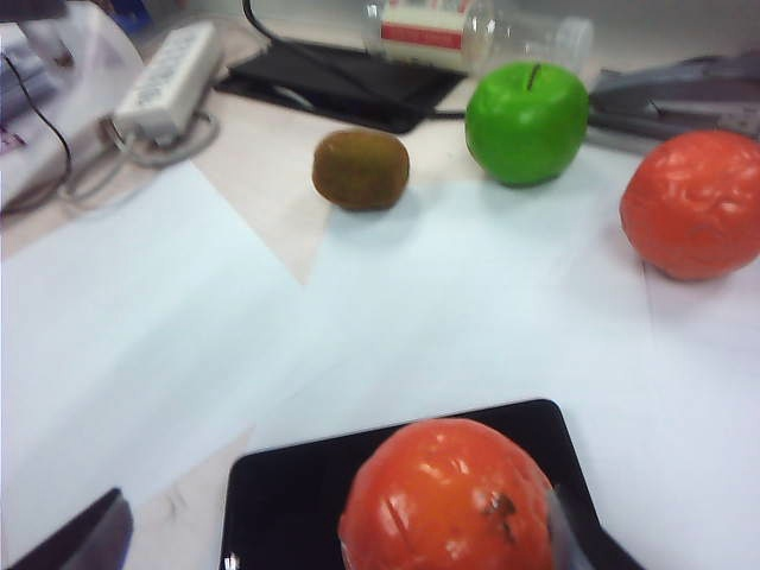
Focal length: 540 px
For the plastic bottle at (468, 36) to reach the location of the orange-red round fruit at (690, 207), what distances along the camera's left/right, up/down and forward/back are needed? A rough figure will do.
76mm right, 170mm down, 195mm back.
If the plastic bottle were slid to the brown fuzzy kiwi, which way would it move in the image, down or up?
Down.
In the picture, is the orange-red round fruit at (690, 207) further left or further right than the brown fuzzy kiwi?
Right.
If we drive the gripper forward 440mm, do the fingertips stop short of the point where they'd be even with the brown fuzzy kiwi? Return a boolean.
False
